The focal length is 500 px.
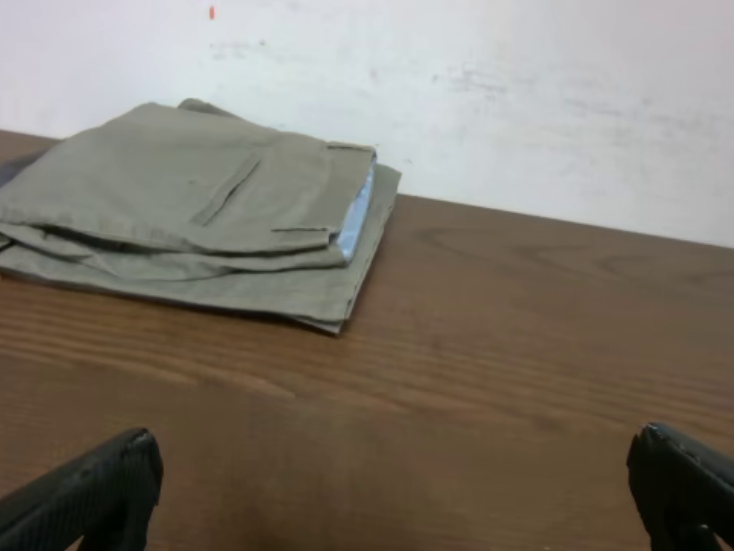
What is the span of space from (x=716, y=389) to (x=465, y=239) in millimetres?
266

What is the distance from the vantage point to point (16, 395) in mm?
291

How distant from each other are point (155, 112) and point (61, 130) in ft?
0.51

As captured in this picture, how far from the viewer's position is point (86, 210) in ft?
1.27

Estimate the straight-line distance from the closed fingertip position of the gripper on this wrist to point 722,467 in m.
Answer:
0.05

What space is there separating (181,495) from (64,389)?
10.5cm

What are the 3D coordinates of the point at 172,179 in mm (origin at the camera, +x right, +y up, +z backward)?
(-172, 85, -450)

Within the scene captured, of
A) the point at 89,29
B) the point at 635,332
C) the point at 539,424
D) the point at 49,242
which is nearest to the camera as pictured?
the point at 539,424

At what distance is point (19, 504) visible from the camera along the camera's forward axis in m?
0.07

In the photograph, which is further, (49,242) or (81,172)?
(81,172)

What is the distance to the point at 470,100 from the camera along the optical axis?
547mm

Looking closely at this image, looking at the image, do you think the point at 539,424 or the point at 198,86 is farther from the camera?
the point at 198,86

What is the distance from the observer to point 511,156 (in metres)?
0.58

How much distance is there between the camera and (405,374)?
0.35 meters

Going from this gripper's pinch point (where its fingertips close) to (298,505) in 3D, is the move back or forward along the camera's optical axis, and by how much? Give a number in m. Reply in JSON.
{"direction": "forward", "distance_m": 0.161}

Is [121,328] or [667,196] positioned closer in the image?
[121,328]

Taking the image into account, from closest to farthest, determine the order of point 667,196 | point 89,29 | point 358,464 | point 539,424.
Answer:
point 358,464, point 539,424, point 89,29, point 667,196

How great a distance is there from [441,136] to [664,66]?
0.818 ft

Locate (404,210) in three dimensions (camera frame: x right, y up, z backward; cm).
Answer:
(4.4, 7.5, -57.2)

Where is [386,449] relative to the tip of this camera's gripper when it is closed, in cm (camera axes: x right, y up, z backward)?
(0.7, -6.9, -19.8)

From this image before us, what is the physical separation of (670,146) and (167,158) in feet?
1.80

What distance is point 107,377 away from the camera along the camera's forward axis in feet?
1.02

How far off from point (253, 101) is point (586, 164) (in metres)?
0.39

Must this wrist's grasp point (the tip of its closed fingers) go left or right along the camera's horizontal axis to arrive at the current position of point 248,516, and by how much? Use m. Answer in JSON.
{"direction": "left", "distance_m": 0.063}

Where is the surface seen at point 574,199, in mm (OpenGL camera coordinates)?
(257, 94, -599)

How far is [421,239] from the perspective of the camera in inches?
20.46

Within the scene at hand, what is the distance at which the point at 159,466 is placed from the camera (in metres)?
0.10
